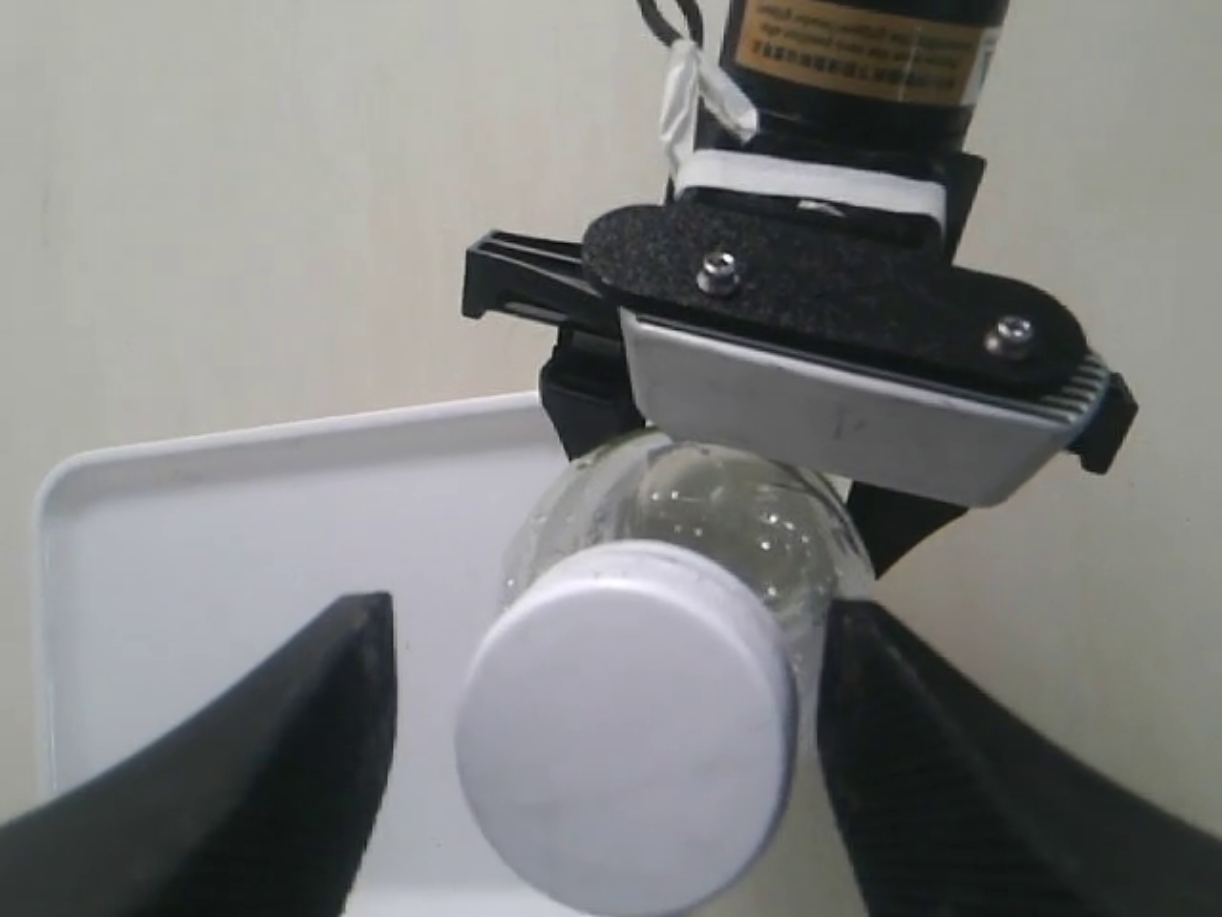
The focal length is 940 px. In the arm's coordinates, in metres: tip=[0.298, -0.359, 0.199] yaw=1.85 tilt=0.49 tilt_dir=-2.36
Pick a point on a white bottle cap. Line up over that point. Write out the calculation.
White bottle cap: at (631, 707)
Where the gripper would land: (620, 667)
Error right in the image ≈ 0.004 m
Error up in the image ≈ -0.002 m
Image right, in the arm's axes = (cos(yaw), sin(yaw)) = (cos(1.85), sin(1.85)) = (-0.276, 0.961)
Image up, in the arm's axes = (-sin(yaw), cos(yaw)) = (-0.961, -0.276)
Move = error right · image right + error up · image up = 0.004 · (-0.276, 0.961) + (-0.002) · (-0.961, -0.276) = (0.001, 0.004) m
Target = tip + move = (0.298, -0.359) + (0.001, 0.004) = (0.299, -0.355) m
Length of the move = √(0.001² + 0.004²) = 0.004 m
Lined up before moving (within 0.02 m)? 0.004 < 0.02, so yes
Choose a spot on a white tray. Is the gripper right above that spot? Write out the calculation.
White tray: at (188, 553)
Where the gripper would land: (620, 667)
Error right in the image ≈ -0.236 m
Error up in the image ≈ -0.006 m, ignoring height (the point only appears above the landing spot because of the viewpoint)
Image right, in the arm's axes = (cos(yaw), sin(yaw)) = (cos(1.85), sin(1.85)) = (-0.276, 0.961)
Image up, in the arm's axes = (-sin(yaw), cos(yaw)) = (-0.961, -0.276)
Move = error right · image right + error up · image up = -0.236 · (-0.276, 0.961) + (-0.006) · (-0.961, -0.276) = (0.071, -0.225) m
Target = tip + move = (0.298, -0.359) + (0.071, -0.225) = (0.369, -0.584) m
Length of the move = √(0.071² + (-0.225)²) = 0.236 m
Lined up (within 0.02 m)? 0.236 ≥ 0.02, so no
